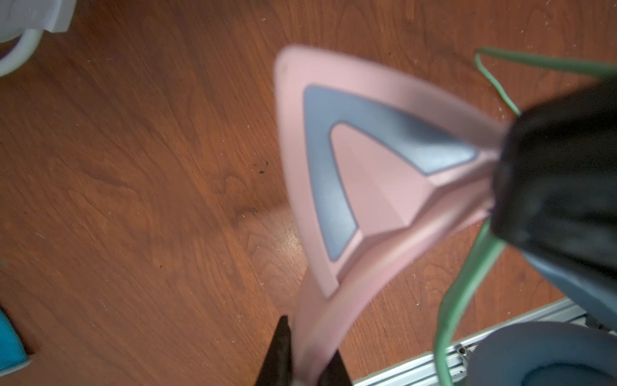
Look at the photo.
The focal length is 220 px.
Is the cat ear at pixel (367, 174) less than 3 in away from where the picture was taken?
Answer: yes
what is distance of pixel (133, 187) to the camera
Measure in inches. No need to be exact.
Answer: 7 in
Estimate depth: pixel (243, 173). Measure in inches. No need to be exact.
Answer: 7 in
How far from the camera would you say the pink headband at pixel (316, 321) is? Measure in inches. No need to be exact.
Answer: 2 in
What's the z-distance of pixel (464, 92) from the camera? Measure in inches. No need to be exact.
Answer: 7 in
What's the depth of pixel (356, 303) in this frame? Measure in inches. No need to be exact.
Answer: 2 in
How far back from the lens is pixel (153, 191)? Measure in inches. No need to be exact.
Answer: 7 in
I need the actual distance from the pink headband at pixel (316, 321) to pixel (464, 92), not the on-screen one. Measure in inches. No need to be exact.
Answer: 9 in
